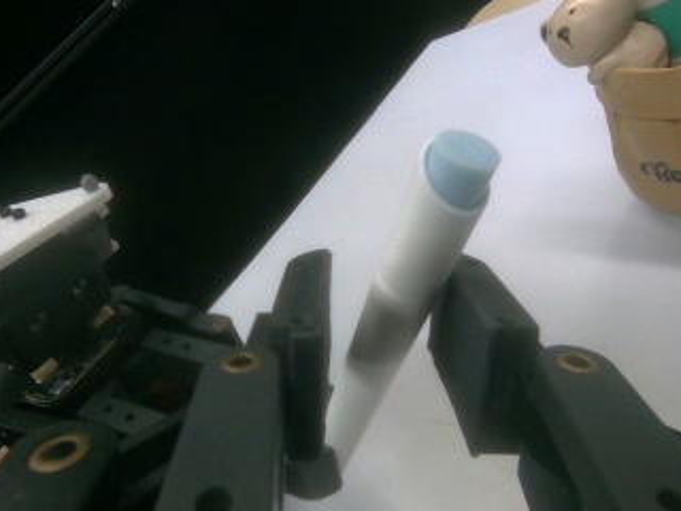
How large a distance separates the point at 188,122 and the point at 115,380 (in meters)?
1.061

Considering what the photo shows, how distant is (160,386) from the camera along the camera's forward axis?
186 mm

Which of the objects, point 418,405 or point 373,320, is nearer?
point 373,320

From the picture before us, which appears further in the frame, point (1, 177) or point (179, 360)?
point (1, 177)

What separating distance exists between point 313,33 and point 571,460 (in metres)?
1.338

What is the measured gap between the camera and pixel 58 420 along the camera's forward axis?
0.155m

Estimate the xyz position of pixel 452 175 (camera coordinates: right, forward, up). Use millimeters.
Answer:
(16, 67, 12)

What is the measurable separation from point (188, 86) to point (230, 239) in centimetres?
38.7

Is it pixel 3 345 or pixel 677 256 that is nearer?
pixel 3 345

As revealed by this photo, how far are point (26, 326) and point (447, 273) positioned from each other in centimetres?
13.7

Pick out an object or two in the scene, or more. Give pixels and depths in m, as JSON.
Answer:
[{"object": "toy bear", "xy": [596, 37], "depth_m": 0.152}]

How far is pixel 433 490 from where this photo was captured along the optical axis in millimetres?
191

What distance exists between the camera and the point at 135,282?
110.7cm

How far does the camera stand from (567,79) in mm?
318

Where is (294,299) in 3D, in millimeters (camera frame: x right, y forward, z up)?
(-8, 79, -7)

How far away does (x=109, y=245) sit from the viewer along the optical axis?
177 millimetres

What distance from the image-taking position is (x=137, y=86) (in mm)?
1073

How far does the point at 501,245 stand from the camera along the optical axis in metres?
0.257
